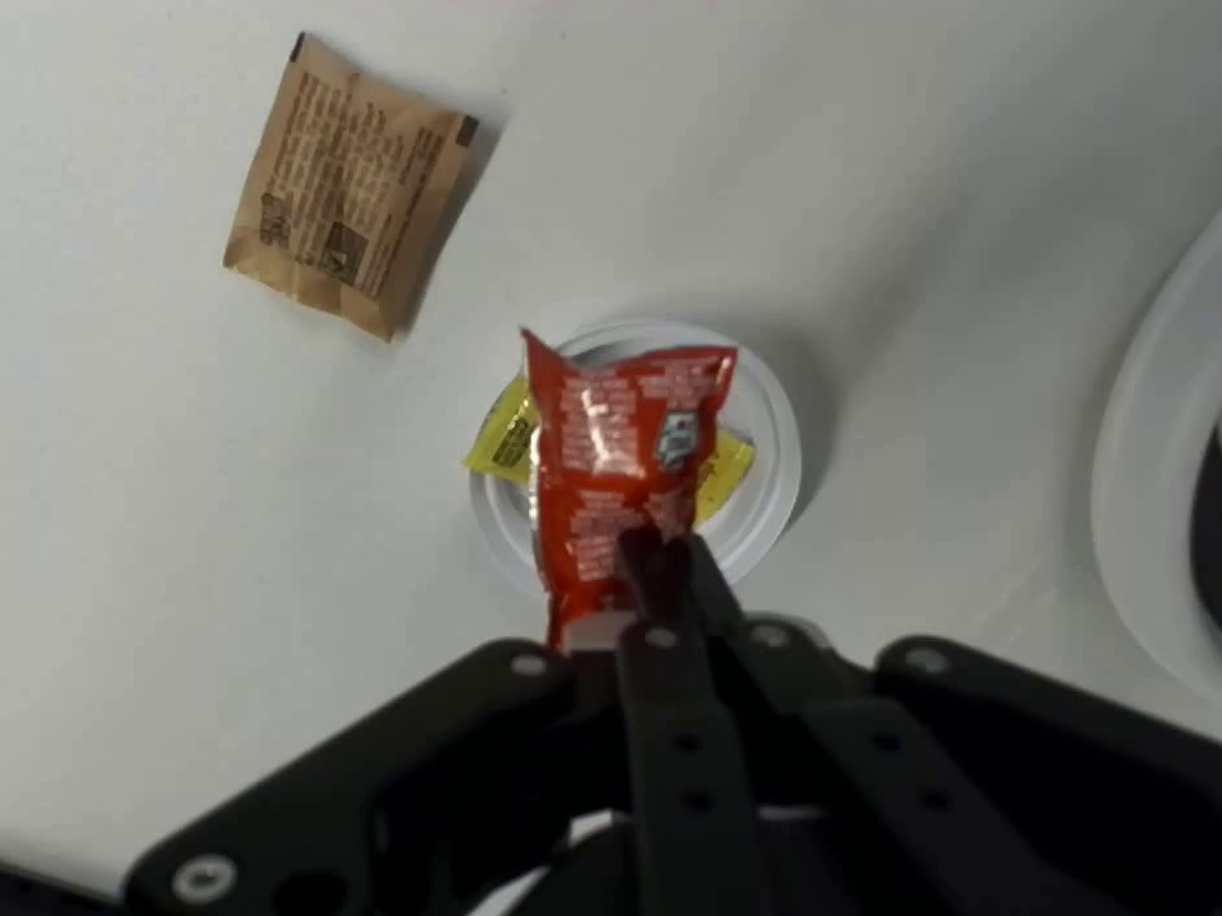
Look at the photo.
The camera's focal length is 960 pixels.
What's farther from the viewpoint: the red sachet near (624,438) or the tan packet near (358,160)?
the tan packet
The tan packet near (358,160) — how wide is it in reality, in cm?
4.9 cm
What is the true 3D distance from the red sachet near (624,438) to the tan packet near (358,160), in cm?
12.6 cm
